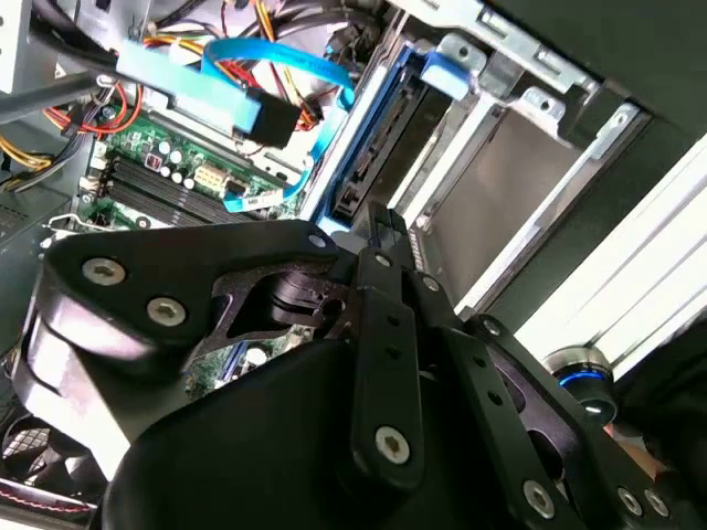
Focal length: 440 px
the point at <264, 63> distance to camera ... 9.7 inches
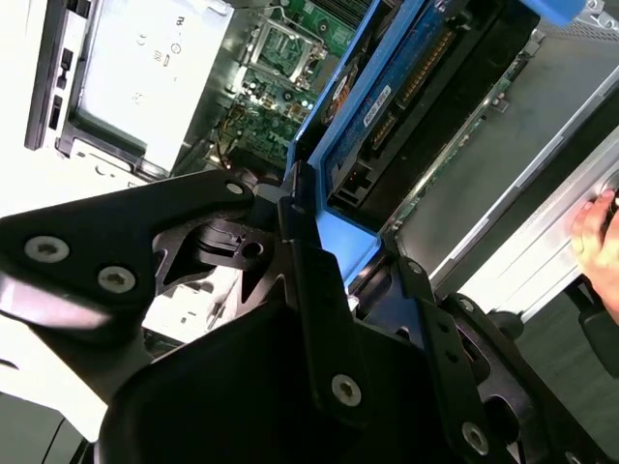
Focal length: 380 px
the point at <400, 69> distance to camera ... 4.9 inches
